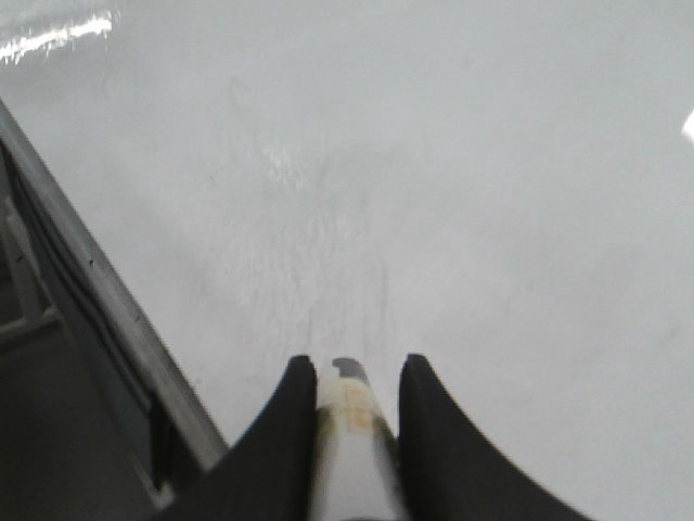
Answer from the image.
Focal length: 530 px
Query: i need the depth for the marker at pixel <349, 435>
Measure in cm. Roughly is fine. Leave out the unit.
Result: 9
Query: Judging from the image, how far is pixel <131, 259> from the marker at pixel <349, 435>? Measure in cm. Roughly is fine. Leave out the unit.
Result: 32
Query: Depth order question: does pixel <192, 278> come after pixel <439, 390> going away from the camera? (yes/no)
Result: yes
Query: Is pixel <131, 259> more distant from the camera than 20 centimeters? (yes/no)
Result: yes
